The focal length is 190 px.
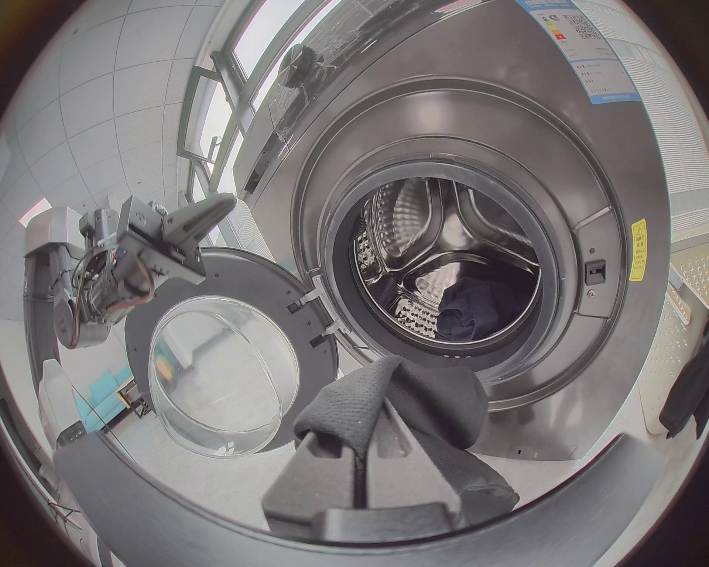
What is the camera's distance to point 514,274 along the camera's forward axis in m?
0.360

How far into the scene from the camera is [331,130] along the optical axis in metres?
0.184

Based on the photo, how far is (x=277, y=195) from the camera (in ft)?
0.957

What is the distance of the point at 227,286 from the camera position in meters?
0.287

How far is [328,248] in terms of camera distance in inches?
11.23

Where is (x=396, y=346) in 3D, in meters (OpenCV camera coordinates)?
(0.079, 0.118, 0.347)

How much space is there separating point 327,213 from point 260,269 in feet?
0.491

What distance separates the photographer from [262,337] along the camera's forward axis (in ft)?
0.997

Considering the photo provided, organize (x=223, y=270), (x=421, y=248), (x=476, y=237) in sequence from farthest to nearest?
(x=421, y=248)
(x=476, y=237)
(x=223, y=270)

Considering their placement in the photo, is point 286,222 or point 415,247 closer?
point 286,222

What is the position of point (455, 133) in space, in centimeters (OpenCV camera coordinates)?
(8.7, -12.9, 12.7)

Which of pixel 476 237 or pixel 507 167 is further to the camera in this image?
pixel 476 237

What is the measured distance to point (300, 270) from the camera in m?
0.367

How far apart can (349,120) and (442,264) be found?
41.4 cm

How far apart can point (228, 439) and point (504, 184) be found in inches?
22.85

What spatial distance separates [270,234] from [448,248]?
0.415 meters

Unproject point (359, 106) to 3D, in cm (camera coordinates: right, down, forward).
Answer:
(0.5, -18.0, 15.2)

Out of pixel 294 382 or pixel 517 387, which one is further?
pixel 294 382

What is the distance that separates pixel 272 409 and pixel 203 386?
142mm

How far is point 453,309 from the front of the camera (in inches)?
14.89

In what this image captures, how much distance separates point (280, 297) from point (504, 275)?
47.6cm

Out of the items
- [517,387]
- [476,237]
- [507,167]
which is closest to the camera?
[507,167]

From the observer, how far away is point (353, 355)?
15.51 inches
